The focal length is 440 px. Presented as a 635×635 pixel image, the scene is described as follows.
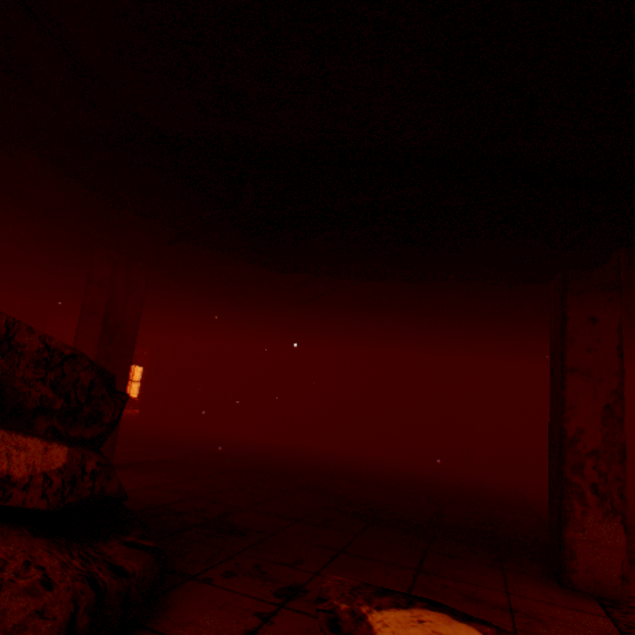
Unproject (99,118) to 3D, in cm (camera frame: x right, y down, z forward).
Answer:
(-121, -109, 238)

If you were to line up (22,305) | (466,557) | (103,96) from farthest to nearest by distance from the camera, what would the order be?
1. (22,305)
2. (466,557)
3. (103,96)

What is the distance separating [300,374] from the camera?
486 inches

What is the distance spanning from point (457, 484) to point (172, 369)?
9333mm

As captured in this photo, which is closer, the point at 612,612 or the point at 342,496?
the point at 612,612

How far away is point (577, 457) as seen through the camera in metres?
3.27

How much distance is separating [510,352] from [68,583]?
9.54m

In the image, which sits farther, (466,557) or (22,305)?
(22,305)

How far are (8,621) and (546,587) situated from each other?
3235 mm

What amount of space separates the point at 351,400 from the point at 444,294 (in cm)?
666

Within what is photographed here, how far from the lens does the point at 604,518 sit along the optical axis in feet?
10.3

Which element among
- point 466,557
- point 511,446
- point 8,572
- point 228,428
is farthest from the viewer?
point 228,428

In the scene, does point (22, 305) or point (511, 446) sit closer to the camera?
point (22, 305)

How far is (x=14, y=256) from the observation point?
611 centimetres

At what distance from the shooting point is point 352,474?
7.32m

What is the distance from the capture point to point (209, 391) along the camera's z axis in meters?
13.1

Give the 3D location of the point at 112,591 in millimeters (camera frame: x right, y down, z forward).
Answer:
(-749, 995, 1554)

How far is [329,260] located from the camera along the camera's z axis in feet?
11.9

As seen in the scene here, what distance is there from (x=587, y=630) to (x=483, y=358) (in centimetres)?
865

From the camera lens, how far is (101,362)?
4.97m

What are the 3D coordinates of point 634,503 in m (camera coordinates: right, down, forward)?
(5.75, 3.40, 8.30)

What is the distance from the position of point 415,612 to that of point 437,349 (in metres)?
9.56

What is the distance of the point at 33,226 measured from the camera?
15.9 feet
